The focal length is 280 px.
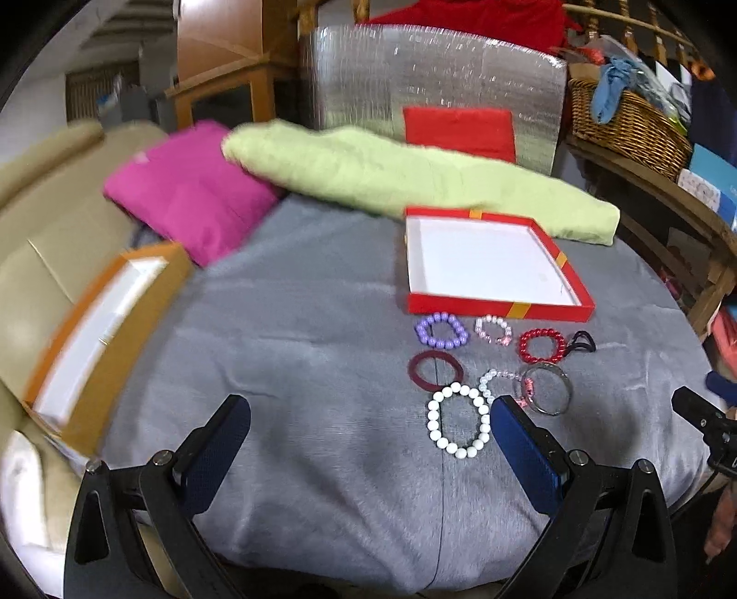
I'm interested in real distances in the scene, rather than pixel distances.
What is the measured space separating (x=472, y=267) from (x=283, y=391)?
0.309 meters

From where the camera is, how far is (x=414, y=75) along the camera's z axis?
2.424 feet

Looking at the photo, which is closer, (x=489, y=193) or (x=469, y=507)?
(x=469, y=507)

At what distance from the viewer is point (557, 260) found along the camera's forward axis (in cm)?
39.3

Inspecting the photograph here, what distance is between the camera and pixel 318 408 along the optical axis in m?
0.246

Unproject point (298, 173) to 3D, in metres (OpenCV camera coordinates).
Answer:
(-0.130, -0.267, 0.472)

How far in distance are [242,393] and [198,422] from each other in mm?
58

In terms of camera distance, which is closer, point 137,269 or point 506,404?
point 506,404

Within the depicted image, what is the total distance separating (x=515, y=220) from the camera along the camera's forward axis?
484mm

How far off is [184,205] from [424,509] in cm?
56.8

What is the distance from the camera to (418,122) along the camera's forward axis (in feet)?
2.748

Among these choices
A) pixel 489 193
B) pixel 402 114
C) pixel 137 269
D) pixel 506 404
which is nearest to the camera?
pixel 506 404

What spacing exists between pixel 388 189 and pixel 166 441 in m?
0.512

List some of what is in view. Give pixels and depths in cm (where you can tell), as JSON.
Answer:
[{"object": "pink cushion", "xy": [189, 189], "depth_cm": 41.8}, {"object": "orange box", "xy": [97, 332]}, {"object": "dark red ring", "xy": [435, 365]}, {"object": "shallow red box", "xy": [493, 263], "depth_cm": 40.1}, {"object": "green blanket", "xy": [415, 175], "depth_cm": 49.2}, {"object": "white bead bracelet", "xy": [459, 420]}]

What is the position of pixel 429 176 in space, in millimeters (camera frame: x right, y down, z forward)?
(121, -275, 499)

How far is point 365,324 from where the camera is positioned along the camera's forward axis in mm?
321

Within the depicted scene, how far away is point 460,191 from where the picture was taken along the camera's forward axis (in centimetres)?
49.9

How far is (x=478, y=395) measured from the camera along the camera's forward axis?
0.250m
